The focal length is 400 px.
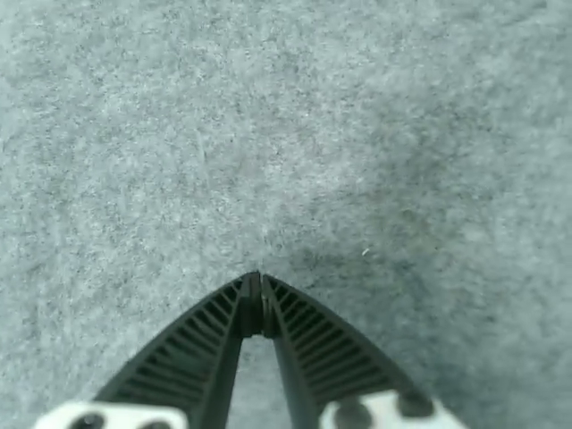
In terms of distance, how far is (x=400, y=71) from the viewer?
191 mm

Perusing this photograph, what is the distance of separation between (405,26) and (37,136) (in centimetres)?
19.8

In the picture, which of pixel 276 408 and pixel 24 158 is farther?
pixel 24 158

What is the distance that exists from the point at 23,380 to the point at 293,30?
0.207m

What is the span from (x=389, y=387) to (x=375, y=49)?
0.166m

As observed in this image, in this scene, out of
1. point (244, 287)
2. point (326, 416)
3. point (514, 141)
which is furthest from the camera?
point (514, 141)

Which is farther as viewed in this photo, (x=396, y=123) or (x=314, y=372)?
(x=396, y=123)

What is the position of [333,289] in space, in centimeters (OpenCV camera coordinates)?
(2.0, 3.0, 16.3)

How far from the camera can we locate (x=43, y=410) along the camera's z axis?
0.543ft

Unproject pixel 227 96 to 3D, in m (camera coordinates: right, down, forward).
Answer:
(-0.029, -0.060, 0.204)

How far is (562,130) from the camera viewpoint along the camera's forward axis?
0.554 feet

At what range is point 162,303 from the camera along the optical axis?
0.567ft

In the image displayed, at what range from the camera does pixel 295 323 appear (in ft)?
0.348

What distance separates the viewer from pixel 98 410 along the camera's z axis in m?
0.074

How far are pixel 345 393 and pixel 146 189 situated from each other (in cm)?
14.5

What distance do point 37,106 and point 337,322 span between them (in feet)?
0.688

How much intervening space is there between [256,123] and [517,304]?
0.441ft

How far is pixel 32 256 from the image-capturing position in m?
0.191

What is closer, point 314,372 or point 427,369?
point 314,372

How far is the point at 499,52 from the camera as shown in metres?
0.186

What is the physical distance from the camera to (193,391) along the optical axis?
8.2cm

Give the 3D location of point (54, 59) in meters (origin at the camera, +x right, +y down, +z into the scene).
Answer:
(-0.133, -0.090, 0.233)

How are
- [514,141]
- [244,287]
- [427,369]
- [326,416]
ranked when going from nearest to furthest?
1. [326,416]
2. [244,287]
3. [427,369]
4. [514,141]
